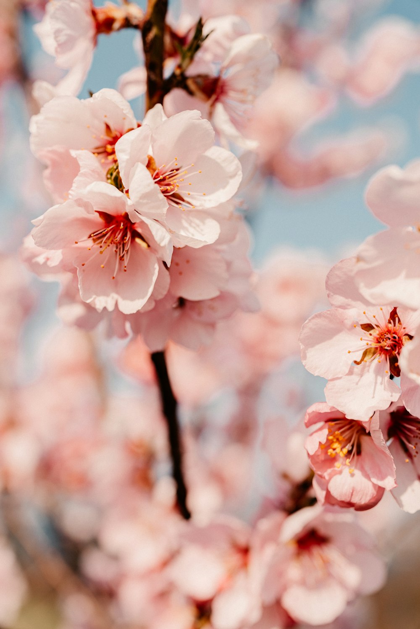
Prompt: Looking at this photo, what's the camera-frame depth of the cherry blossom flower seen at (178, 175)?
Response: 21.2 cm

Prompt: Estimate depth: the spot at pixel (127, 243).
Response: 20.8 cm

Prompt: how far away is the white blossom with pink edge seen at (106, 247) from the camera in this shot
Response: 20.8 cm

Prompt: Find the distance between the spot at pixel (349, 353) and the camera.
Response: 20.0 cm

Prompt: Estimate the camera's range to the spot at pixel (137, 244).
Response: 21.0 cm

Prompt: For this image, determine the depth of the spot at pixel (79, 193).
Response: 18.9 cm

